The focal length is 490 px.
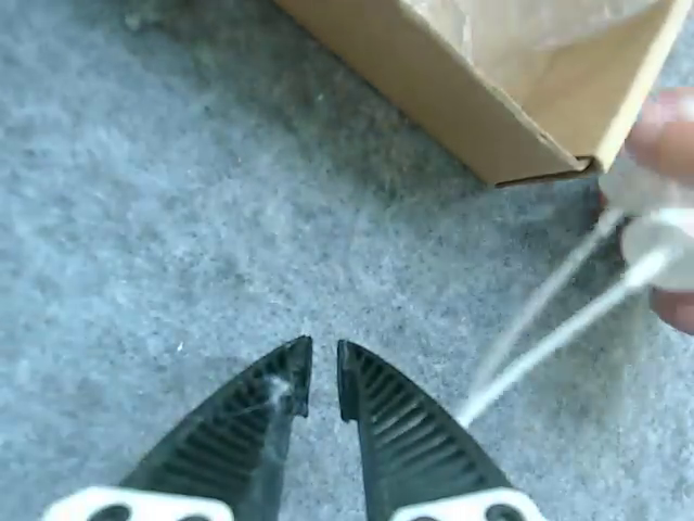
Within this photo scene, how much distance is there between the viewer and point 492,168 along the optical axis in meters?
0.14

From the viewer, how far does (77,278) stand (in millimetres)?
115

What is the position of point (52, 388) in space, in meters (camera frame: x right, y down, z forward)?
(-0.071, 0.030, 0.114)

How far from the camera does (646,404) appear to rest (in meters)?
0.18

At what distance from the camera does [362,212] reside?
140 millimetres

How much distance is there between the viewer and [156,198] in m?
0.12

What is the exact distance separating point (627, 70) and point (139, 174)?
0.13m

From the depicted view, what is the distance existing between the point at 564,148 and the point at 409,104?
0.04 meters

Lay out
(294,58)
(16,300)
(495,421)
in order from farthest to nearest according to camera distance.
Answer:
(495,421), (294,58), (16,300)

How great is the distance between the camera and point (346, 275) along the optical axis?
13.9 cm

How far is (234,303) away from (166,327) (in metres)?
0.02

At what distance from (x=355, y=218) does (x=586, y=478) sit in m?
0.13

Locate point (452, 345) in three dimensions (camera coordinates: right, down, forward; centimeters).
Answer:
(2.9, 2.6, 15.2)

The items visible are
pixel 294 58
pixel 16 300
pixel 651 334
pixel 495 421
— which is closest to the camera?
pixel 16 300

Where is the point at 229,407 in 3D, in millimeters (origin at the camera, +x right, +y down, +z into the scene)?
(-26, 30, 99)

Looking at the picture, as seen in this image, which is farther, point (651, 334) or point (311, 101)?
point (651, 334)

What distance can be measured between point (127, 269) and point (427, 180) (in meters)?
0.09

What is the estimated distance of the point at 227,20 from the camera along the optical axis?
12.4 cm

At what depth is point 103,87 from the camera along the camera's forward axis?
11.5 centimetres

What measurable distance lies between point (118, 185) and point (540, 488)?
0.530 ft

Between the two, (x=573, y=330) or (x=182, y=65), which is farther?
(x=573, y=330)

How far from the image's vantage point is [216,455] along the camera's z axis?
0.09 metres

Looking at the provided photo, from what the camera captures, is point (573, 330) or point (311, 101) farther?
point (573, 330)
